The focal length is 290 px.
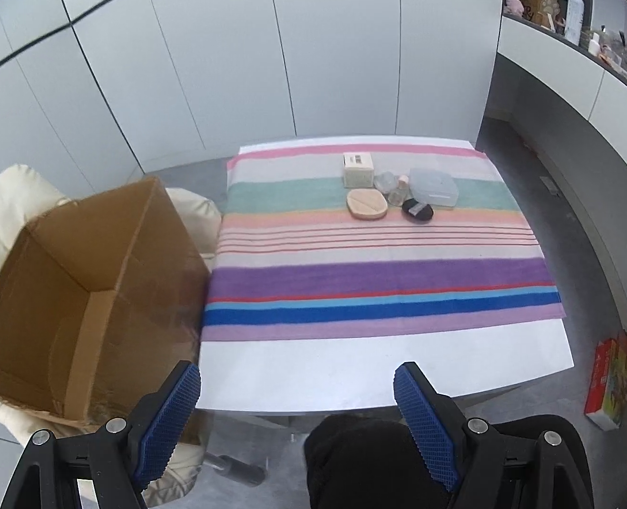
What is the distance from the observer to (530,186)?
3.929 ft

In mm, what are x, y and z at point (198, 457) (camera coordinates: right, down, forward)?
(-163, 288, 320)

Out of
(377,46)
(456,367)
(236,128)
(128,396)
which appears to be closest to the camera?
(128,396)

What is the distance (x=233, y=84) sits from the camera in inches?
43.19

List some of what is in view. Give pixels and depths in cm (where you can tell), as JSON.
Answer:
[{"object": "striped cloth", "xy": [374, 281], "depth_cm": 39.7}, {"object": "open cardboard box", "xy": [74, 295], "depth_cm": 41.9}, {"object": "white table", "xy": [383, 371], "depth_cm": 32.3}, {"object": "clear plastic case", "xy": [433, 187]}, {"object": "colourful carton", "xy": [607, 385]}, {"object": "peach oval case", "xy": [367, 204], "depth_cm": 46.4}]

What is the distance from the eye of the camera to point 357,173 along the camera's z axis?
485 mm

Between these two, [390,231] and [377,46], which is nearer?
[390,231]

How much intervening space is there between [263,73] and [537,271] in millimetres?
1192

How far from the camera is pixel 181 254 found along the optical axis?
342 mm

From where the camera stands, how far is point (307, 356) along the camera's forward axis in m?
0.341

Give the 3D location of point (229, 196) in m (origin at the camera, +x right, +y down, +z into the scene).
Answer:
(-0.155, -0.111, 0.521)

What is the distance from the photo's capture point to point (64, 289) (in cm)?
39.4

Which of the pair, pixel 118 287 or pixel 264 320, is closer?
pixel 118 287

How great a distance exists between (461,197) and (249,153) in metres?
0.441

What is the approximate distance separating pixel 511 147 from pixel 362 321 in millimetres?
1746

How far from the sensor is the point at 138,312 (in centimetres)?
23.3

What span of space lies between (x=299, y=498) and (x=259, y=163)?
0.809 metres

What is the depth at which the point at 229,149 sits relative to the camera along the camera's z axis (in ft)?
4.549
